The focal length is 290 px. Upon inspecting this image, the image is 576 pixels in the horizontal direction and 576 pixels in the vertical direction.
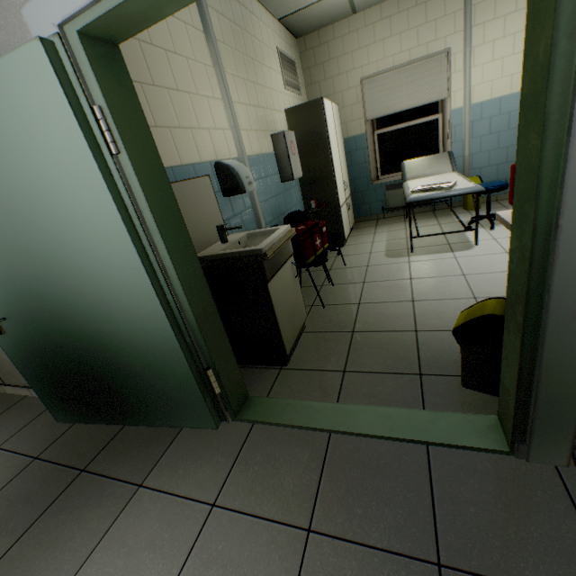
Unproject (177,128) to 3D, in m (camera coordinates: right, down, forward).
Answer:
(-0.80, -1.17, 2.10)

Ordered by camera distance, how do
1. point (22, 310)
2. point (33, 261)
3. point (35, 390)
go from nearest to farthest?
point (33, 261), point (22, 310), point (35, 390)

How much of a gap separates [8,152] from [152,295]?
2.86 feet

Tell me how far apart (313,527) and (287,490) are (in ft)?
0.67

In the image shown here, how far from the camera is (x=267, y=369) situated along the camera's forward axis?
7.55ft

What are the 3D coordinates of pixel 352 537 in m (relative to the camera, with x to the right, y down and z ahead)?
(0.26, 1.03, 1.18)

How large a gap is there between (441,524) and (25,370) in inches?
104

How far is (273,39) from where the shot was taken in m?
3.96

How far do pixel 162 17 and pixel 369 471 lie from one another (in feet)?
7.14

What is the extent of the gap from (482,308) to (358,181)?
4674 millimetres

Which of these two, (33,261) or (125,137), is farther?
(33,261)

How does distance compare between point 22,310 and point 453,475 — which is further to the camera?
point 22,310

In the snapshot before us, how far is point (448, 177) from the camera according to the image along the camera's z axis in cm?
407

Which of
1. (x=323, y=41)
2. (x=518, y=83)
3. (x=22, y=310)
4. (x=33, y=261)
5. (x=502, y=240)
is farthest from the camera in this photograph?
(x=323, y=41)

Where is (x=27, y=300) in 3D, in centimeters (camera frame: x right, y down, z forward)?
(-154, 7, 170)

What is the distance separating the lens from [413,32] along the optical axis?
14.6 ft

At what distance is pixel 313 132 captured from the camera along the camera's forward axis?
13.4 ft

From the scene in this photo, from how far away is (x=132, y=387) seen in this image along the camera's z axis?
1837mm

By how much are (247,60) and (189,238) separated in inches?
109

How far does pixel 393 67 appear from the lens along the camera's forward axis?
4.66 meters

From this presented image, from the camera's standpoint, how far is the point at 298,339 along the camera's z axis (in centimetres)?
255

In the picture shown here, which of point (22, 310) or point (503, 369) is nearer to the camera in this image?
point (503, 369)

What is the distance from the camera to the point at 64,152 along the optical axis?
1.22 meters
